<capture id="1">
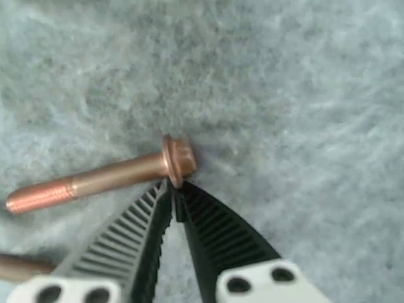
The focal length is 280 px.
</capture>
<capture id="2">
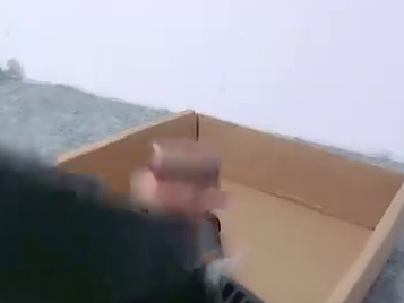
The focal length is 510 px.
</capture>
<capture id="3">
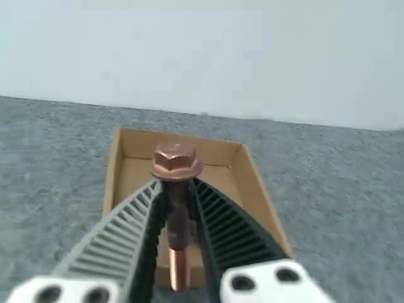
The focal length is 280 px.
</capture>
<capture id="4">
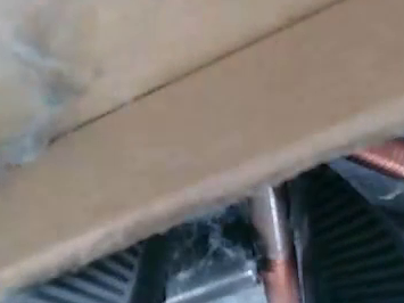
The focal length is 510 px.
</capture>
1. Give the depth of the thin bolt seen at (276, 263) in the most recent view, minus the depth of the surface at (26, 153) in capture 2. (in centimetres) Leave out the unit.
-24.1
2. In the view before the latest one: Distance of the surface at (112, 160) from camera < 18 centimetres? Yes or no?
No
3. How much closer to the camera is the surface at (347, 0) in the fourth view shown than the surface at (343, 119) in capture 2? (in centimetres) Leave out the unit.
31.4
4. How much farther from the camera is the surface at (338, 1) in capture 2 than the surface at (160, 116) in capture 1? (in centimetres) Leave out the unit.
27.7
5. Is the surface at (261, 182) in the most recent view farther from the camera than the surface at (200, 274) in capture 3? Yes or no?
No
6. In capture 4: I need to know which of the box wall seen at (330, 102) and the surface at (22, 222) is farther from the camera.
surface at (22, 222)
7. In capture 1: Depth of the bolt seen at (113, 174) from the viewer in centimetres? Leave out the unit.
11.5
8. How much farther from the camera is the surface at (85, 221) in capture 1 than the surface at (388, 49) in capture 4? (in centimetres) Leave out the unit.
3.8
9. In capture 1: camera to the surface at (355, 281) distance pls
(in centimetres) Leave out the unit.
14.6
